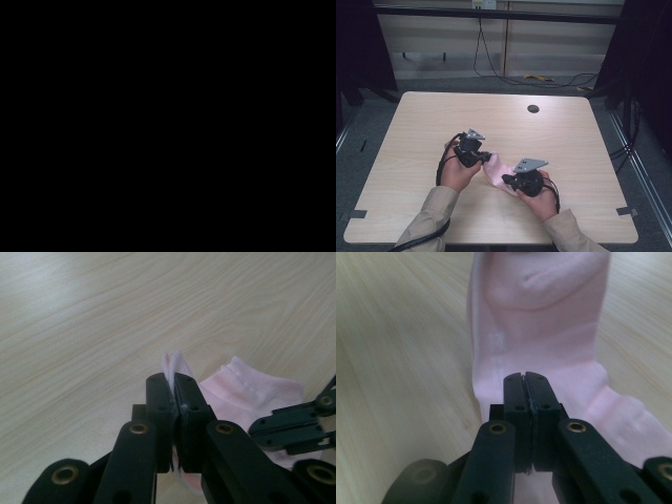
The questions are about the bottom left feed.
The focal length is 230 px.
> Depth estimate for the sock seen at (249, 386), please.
7.9 in
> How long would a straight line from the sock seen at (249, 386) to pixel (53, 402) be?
6.4 in
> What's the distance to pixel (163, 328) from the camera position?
8.9 in
